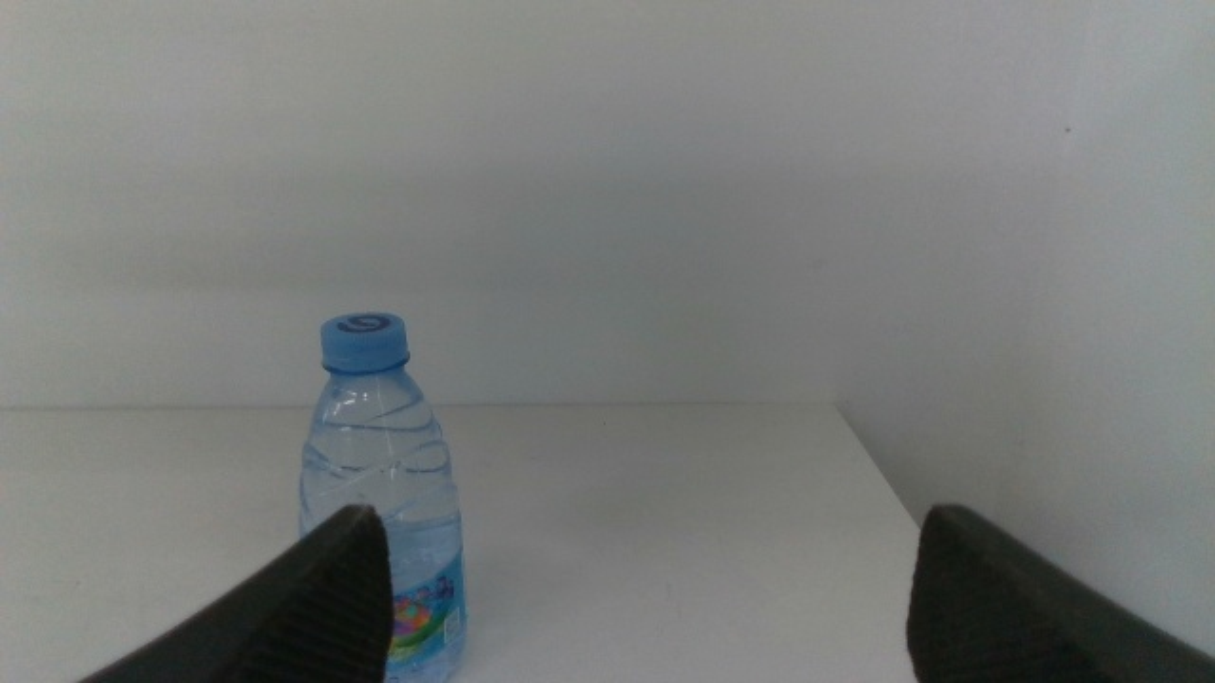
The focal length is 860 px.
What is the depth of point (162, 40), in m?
0.55
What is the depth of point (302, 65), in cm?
55.4
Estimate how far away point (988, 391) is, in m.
0.66
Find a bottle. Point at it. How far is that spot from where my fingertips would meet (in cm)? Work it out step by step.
Where the fingertips would meet: at (648, 577), depth: about 11.9 cm
Bottle: at (376, 458), depth: about 32.3 cm
Ahead = object depth - fingertip depth = 32.3 - 11.9 = 20.4 cm
Right of the fingertips: about -9.0 cm
Down from the fingertips: about 1.0 cm
Distance = sqrt(ahead^2 + right^2 + down^2) = sqrt(20.4^2 + (-9.0)^2 + 1.0^2) = 22.3 cm
